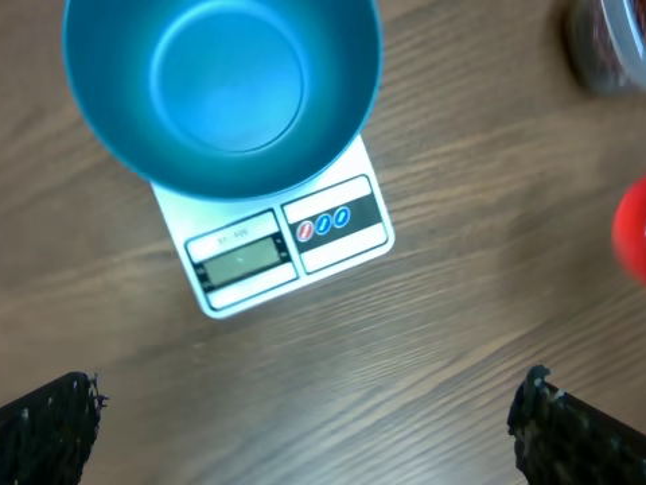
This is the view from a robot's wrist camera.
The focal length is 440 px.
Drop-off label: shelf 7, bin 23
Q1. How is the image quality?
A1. Slightly blurry, with soft glare

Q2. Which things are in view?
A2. Bowl, digital scale, wooden surface, clear container, red object, gripper fingers

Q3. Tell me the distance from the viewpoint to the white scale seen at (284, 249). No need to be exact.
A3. about 317 mm

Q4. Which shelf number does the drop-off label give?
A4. The drop-off label gives shelf 7.

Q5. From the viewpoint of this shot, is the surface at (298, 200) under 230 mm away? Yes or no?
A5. no

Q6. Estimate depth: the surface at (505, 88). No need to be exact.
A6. about 360 mm

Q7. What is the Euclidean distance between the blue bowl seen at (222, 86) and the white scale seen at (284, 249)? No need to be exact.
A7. about 119 mm

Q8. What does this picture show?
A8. A blue bowl sits on a white digital scale on a wooden surface, with two dark gripper fingers at the lower edges and a red object and a clear container partly in view at the right.

